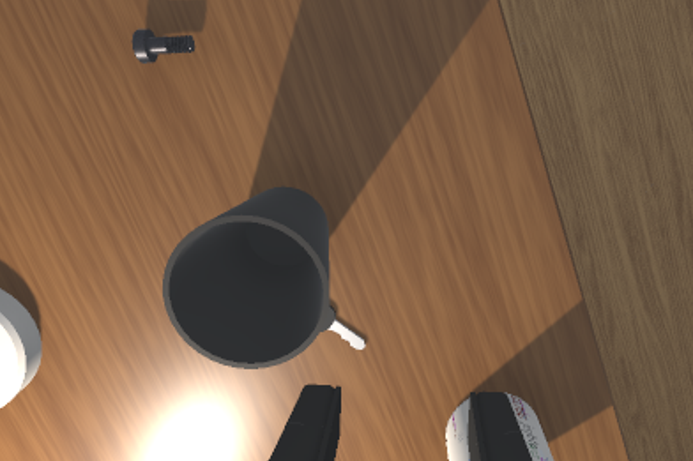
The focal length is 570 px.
Operator: What is the projected distance from the fingertips to the key along the approach direction? Report lengths in inches. Round it. Don't use digits.
Robot: nine inches
Operator: Looking at the wrist feed, should the fingers be moved up or down to point at the bolt?
Robot: up
Operator: Fingertips: closer than 20 inches to the cup? Reply YES or NO.
Robot: YES
Operator: What is the two-direction offset between the gripper axis and pixel (605, 423)? Report lengths in inches. Round it. Don't use digits.
Robot: five inches right and six inches down
Operator: does the tool need to go right to center on the bolt
Reply YES or NO.
Robot: NO
Operator: To center the gripper on the key, go left or right?
Robot: left
Operator: Is the gripper going to be short of the bolt even after moving 12 inches in the direction it points? Reply YES or NO.
Robot: NO
